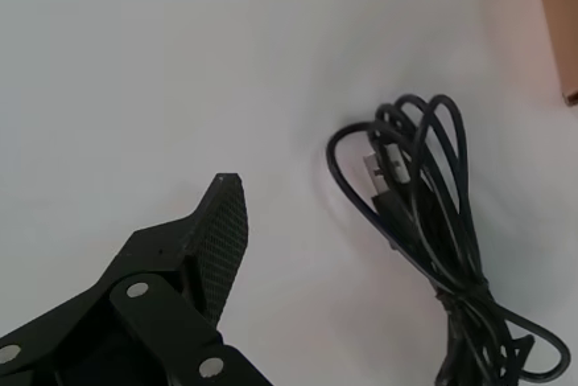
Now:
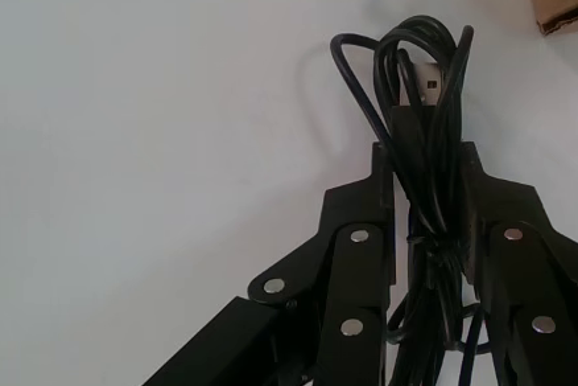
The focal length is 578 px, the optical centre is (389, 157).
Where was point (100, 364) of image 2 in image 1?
out of view
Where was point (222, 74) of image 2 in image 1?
[284, 144]
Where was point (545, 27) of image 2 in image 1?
[570, 99]
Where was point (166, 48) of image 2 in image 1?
[237, 121]
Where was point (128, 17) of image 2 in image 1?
[205, 94]
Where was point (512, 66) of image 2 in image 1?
[540, 134]
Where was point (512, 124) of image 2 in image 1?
[540, 187]
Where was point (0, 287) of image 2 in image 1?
hidden
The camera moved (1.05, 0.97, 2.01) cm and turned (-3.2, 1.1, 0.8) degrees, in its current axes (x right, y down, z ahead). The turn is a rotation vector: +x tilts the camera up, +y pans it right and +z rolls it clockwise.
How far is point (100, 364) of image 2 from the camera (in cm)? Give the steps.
Match in image 1: out of view, so can't triangulate
Depth by eye: about 15.2 cm
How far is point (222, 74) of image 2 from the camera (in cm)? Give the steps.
Match in image 1: (284, 144)
Lens distortion: small
Corrected for the turn = (284, 144) rotated by (3.2, -1.1, -0.8) degrees = (272, 113)
Parallax in x = 272 - 222 = 50 px
Pixels from centre = 272 - 389 = -117 px
Depth = (focal length * move right - pixels from centre * move ahead) / parallax = (578 * 1.05 - (-117) * 2.01) / 50 = (606.9 - (-235.17)) / 50 = 842.07 / 50 = 16.8 cm
